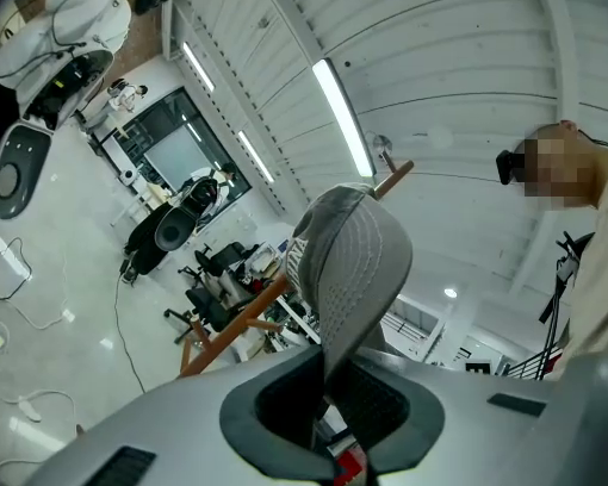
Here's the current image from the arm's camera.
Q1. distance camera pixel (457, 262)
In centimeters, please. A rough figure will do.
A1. It's 193 cm away.

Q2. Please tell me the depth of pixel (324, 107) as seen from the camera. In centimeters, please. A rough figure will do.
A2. Estimated at 195 cm.

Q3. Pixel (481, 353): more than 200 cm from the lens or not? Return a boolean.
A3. true

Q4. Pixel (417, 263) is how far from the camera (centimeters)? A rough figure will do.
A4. Pixel (417, 263) sits about 262 cm away.

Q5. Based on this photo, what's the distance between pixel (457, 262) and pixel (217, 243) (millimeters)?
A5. Best guess: 5128 mm.

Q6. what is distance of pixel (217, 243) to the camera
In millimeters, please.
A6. Roughly 4622 mm from the viewpoint.

